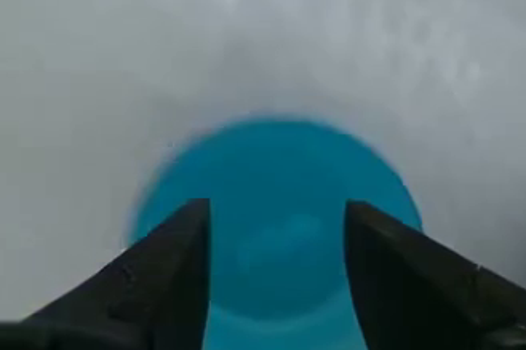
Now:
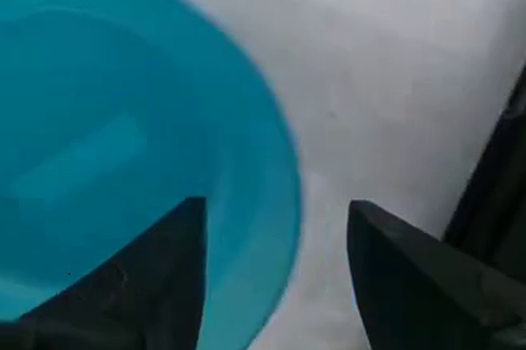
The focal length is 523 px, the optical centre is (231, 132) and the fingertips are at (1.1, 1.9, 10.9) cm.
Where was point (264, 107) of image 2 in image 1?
[405, 205]
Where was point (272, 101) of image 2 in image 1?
[411, 200]
